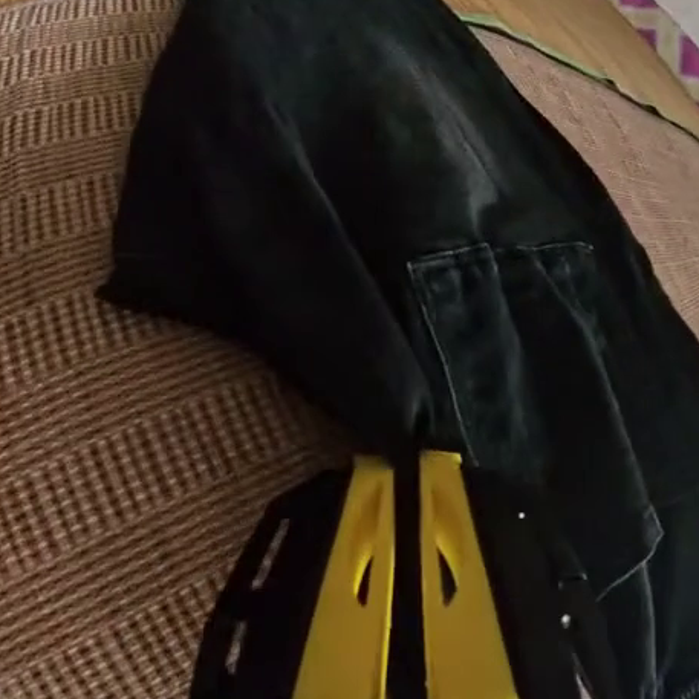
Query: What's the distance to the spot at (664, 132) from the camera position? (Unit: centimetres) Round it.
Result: Roughly 79 centimetres from the viewpoint.
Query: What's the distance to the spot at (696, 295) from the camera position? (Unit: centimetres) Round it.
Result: Roughly 51 centimetres from the viewpoint.
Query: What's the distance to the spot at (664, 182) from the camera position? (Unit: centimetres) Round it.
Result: Roughly 63 centimetres from the viewpoint.
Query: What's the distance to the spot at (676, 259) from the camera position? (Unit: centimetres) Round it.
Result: Roughly 52 centimetres from the viewpoint.
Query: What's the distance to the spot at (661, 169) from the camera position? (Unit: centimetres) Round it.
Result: Roughly 65 centimetres from the viewpoint.
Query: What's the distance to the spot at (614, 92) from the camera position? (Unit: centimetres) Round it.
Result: Roughly 70 centimetres from the viewpoint.
